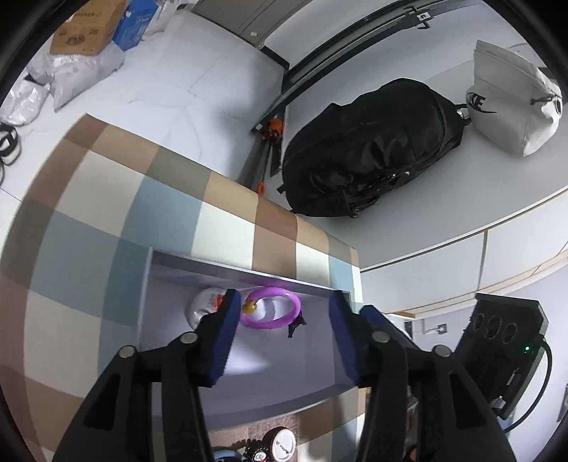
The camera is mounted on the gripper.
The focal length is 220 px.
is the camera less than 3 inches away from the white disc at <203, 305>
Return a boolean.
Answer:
false
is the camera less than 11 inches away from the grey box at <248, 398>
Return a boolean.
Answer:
true
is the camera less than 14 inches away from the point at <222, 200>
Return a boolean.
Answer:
true
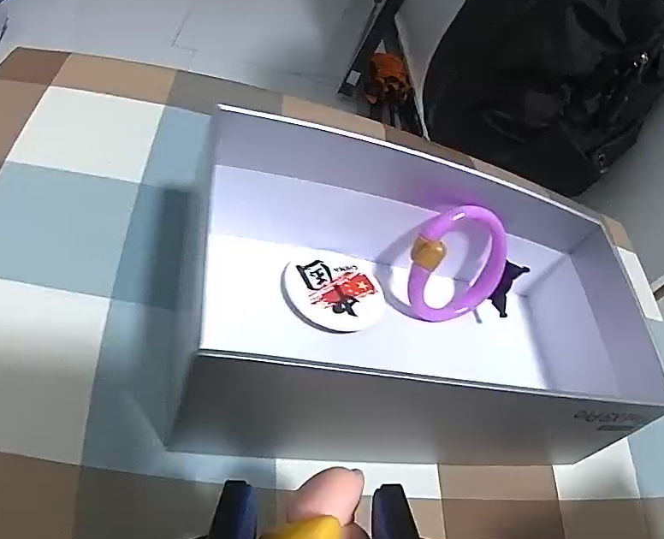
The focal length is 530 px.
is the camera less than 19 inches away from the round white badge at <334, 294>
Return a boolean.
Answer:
true
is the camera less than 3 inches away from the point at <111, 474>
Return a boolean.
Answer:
false
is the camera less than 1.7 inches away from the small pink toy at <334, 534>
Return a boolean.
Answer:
false
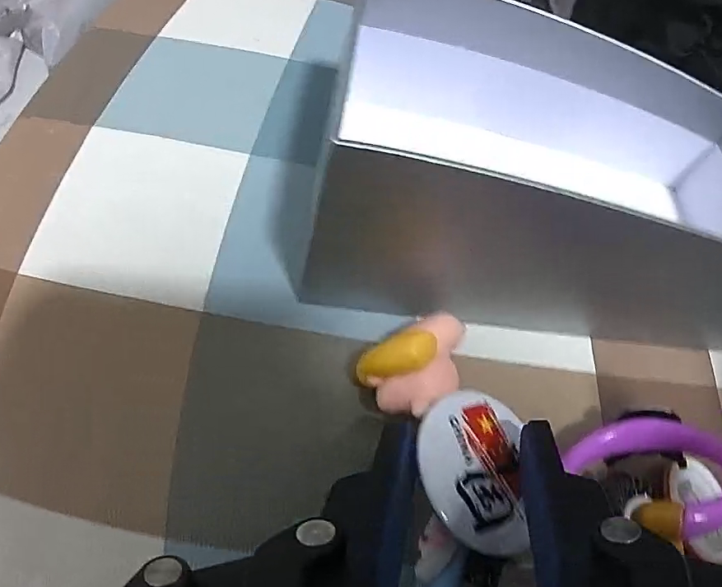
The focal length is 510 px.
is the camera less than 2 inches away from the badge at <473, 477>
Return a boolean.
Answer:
false
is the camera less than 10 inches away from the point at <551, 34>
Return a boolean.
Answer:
true
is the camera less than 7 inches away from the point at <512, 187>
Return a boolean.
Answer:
true
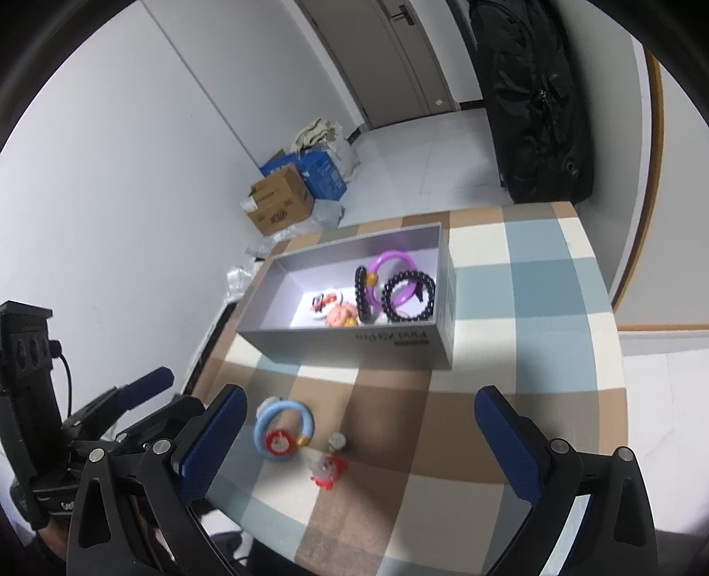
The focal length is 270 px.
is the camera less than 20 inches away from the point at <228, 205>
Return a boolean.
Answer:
false
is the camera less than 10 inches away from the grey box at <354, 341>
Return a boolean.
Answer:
true
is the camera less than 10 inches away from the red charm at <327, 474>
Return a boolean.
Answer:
true
